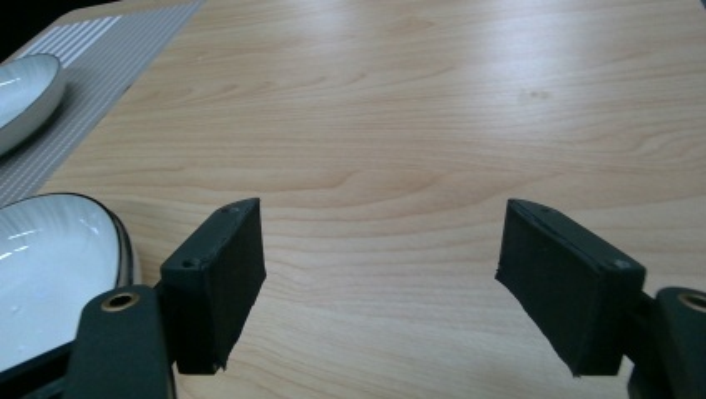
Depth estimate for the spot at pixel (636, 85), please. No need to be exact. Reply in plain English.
In this image, the depth of the spot at pixel (636, 85) is roughly 203 mm.

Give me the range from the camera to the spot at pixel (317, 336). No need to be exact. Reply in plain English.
The camera's distance to the spot at pixel (317, 336) comes out to 167 mm.

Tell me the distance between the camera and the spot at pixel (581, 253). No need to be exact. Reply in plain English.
In camera coordinates, the spot at pixel (581, 253) has a depth of 68 mm.

